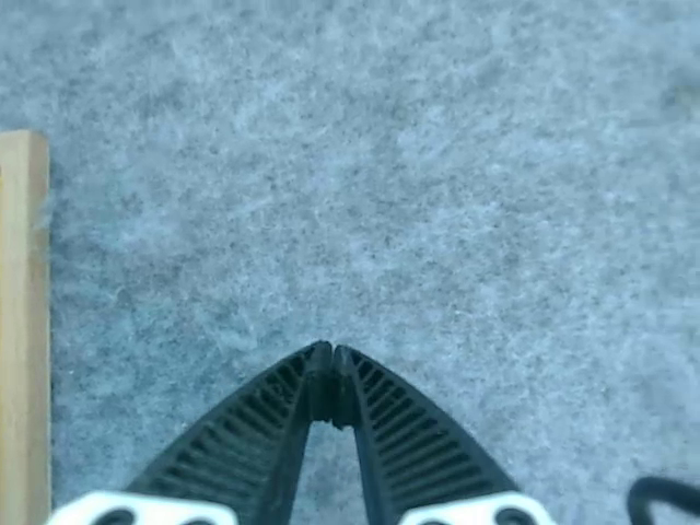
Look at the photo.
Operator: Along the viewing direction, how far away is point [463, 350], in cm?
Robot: Looks like 13.5 centimetres.
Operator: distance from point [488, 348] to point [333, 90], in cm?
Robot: Just about 8.8 centimetres.
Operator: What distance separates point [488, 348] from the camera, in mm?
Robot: 135 millimetres, roughly.
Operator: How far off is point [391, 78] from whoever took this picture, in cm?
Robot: About 14.9 centimetres.
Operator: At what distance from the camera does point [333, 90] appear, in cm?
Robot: About 15.0 centimetres.
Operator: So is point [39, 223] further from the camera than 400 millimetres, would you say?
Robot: no
